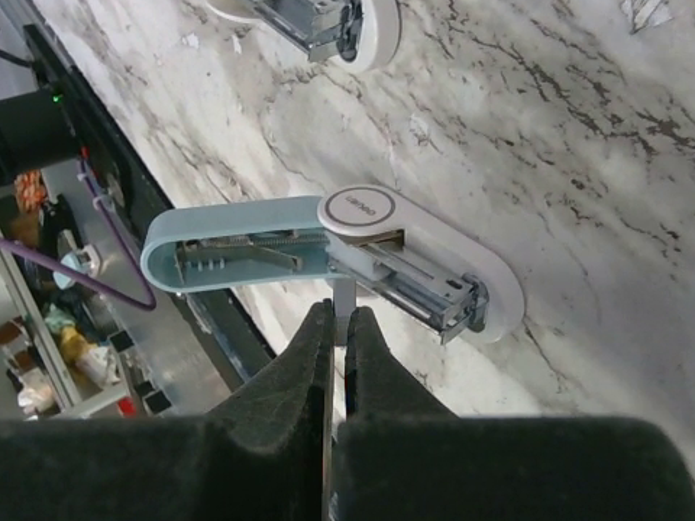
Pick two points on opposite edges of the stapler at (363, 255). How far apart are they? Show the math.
Physical span ≈ 10.8 cm
Edge pixels: (156, 217), (519, 284)
Span in the image = sqrt((519 - 156)^2 + (284 - 217)^2) = 369 px
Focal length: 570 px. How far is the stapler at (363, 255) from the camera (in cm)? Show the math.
Distance from the camera = focal length * physical span / span in the image = 570 * 10.8 / 369 = 16.7 cm
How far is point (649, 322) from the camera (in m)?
0.12
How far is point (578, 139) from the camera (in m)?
0.12
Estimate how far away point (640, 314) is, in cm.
12.4
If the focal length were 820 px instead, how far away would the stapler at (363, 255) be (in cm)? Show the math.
Distance from the camera = focal length * physical span / span in the image = 820 * 10.8 / 369 = 24.0 cm
